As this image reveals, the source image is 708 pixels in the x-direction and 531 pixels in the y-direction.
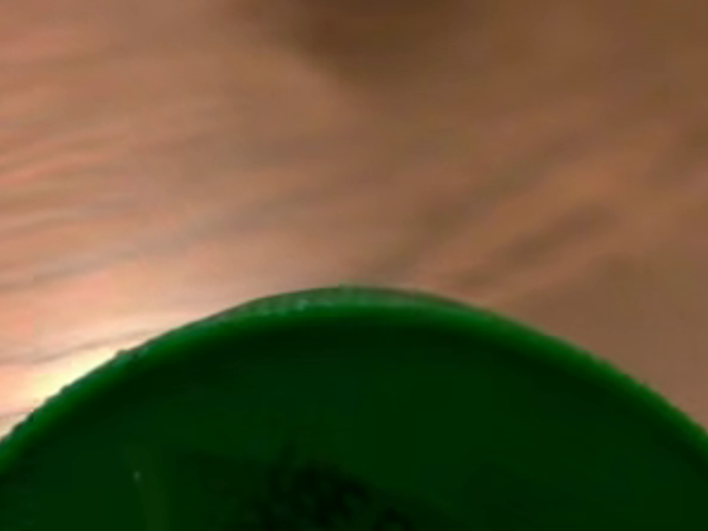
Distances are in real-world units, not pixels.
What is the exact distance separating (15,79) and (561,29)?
17.1 centimetres

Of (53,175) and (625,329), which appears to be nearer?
(53,175)

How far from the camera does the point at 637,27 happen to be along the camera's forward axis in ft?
0.813

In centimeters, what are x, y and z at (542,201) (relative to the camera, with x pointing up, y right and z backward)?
(2.2, 6.2, -25.7)

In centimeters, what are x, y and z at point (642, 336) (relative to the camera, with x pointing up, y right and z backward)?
(-2.4, 10.0, -27.2)

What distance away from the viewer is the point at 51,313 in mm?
245

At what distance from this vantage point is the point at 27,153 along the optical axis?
0.234 metres

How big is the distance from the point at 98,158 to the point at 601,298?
6.79 inches

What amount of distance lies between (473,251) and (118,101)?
12.3 centimetres

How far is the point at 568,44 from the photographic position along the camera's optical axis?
0.808ft

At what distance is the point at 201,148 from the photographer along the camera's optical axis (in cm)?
24.0

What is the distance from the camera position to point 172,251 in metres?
0.246

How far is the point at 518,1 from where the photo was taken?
241 mm

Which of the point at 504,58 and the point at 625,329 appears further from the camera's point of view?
the point at 625,329

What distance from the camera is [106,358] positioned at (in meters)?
0.251

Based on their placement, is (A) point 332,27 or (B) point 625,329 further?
(B) point 625,329

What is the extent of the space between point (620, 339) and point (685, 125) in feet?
0.248

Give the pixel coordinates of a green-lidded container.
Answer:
(375, 482)
